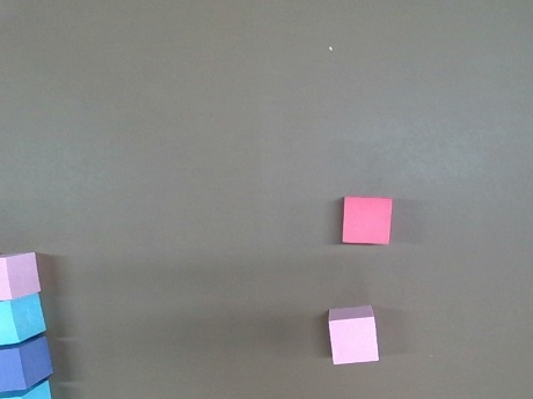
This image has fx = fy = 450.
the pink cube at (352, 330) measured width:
6.1 cm.
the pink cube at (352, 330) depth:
58.8 cm.
